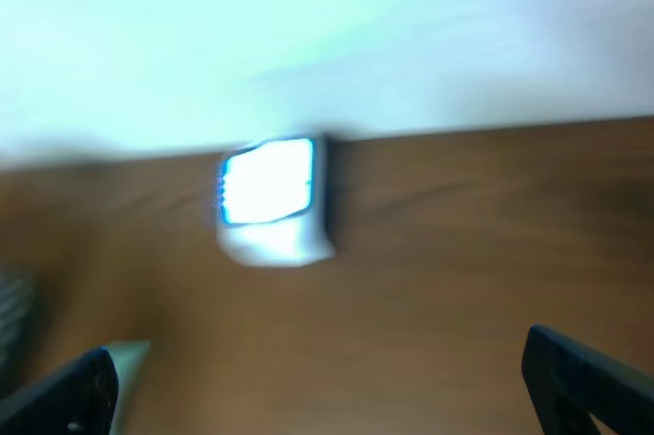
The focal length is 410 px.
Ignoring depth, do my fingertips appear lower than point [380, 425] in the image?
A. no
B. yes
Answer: A. no
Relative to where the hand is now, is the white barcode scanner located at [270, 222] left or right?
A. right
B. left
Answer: B. left
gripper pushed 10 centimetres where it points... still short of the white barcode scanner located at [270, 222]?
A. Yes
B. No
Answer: A. Yes
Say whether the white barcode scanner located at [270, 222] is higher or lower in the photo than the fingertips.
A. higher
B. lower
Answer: A. higher
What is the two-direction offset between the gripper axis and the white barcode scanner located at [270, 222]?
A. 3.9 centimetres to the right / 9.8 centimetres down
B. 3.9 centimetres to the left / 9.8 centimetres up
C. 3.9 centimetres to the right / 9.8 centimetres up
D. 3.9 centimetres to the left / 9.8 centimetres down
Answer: D. 3.9 centimetres to the left / 9.8 centimetres down
